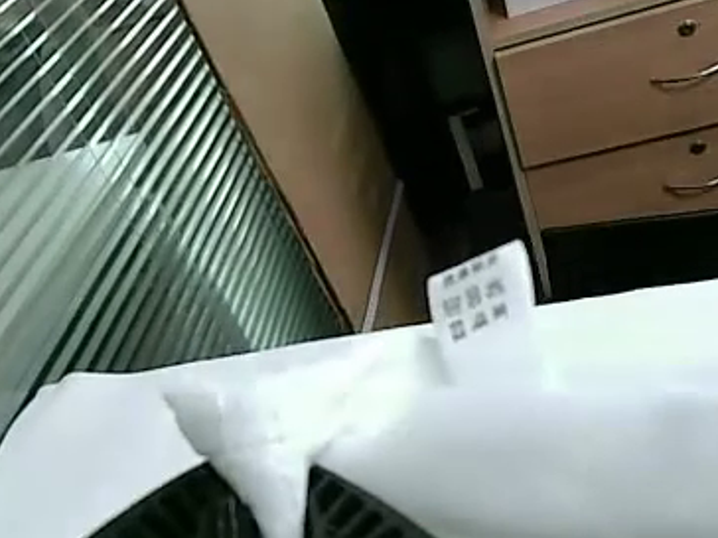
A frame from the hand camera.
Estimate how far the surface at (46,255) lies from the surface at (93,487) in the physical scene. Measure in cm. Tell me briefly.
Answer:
Close to 41.0 cm.
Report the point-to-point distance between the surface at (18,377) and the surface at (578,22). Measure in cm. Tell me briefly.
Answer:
Somewhere around 103.4 cm.
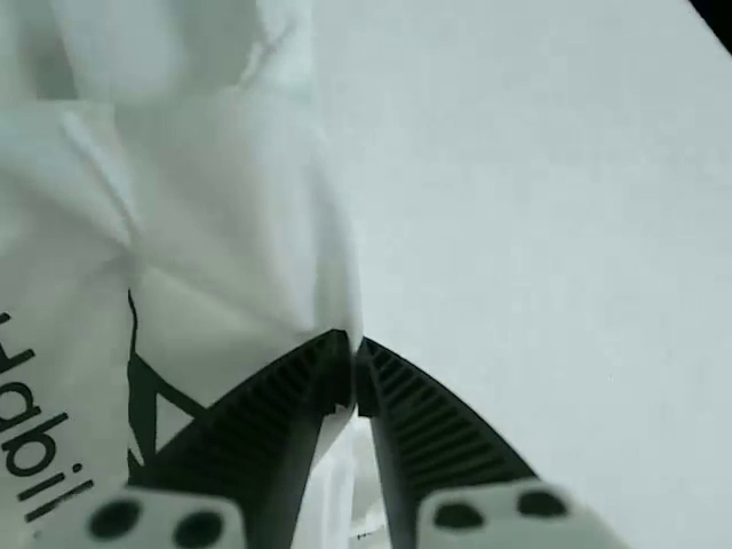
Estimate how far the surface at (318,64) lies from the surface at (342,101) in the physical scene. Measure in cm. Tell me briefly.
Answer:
Close to 1.5 cm.
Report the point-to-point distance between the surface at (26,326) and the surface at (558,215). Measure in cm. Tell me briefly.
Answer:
Somewhere around 18.7 cm.
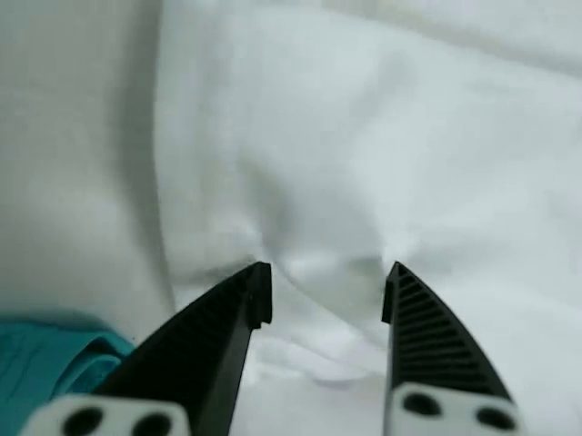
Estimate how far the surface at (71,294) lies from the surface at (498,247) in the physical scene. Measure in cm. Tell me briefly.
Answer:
Close to 15.5 cm.
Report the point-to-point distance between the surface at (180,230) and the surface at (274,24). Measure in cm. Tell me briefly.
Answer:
Somewhere around 7.1 cm.
